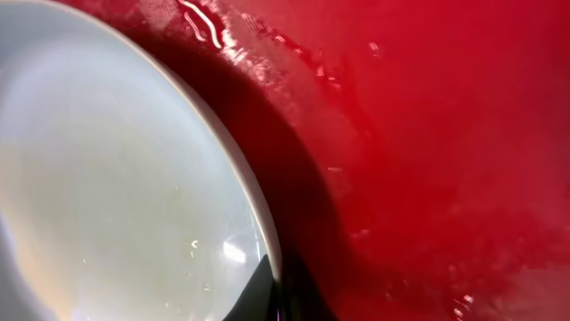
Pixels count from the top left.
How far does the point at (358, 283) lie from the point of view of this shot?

The point at (358, 283) lies at roughly 0.093 m from the camera.

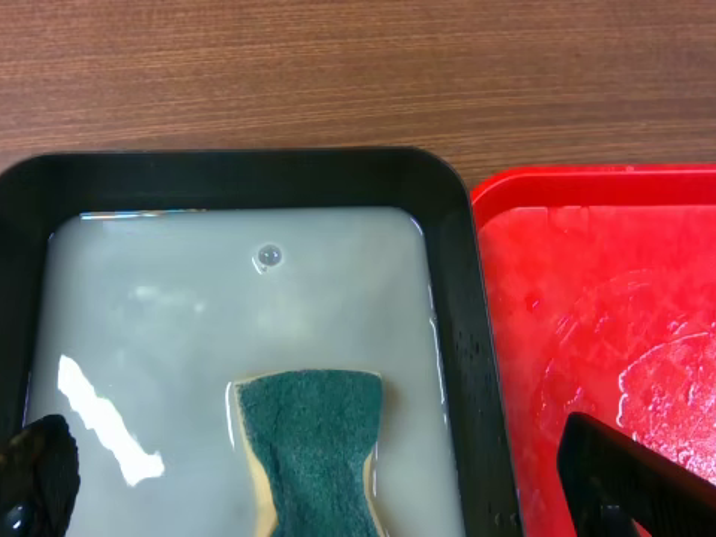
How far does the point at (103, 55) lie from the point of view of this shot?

The point at (103, 55) lies at roughly 0.245 m from the camera.

